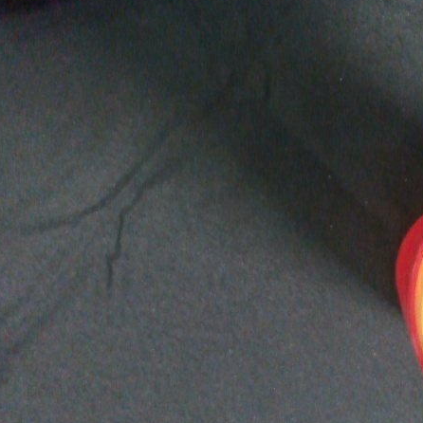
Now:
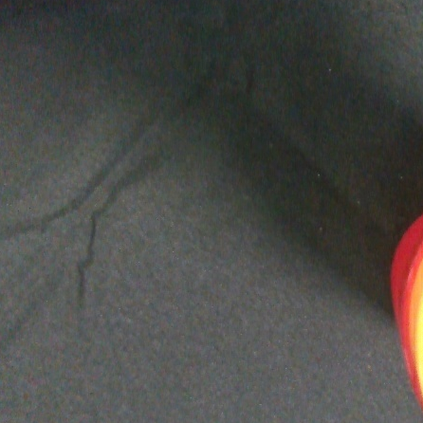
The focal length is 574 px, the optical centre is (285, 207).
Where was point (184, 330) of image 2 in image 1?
[204, 319]
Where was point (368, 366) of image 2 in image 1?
[374, 353]
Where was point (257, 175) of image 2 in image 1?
[272, 177]
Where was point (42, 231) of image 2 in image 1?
[73, 227]
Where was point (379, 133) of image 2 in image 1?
[386, 138]
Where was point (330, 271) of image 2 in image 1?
[339, 266]
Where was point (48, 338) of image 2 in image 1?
[78, 325]
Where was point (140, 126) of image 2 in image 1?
[165, 130]
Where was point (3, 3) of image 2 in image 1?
[38, 15]
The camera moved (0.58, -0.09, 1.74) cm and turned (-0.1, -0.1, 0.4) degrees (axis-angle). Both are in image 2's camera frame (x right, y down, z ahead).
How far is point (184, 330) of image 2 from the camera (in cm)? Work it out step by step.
Same point in image 1: (204, 319)
Lens distortion: small
With the camera's turn undone = (204, 319) rotated by (0.1, 0.1, -0.4) degrees = (206, 318)
Disparity in x = 206 - 184 = 22 px
Pixels from centre = 206 - 285 = -79 px
Depth = (focal length * move right - pixels from centre * move ahead) / disparity = (574 * 0.58 - (-79) * 1.74) / 22 = (332.92 - (-137.46)) / 22 = 470.38 / 22 = 21.4 cm
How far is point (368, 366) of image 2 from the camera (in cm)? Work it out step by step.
Same point in image 1: (374, 353)
Lens distortion: small
With the camera's turn undone = (374, 353) rotated by (0.1, 0.1, -0.4) degrees = (376, 351)
Disparity in y = 351 - 366 = -15 px
Pixels from centre = 351 - 207 = 144 px
Depth = (focal length * move down - pixels from centre * move ahead) / disparity = (574 * (-0.09) - 144 * 1.74) / (-15) = (-51.66 - 250.56) / (-15) = -302.22 / (-15) = 20.1 cm
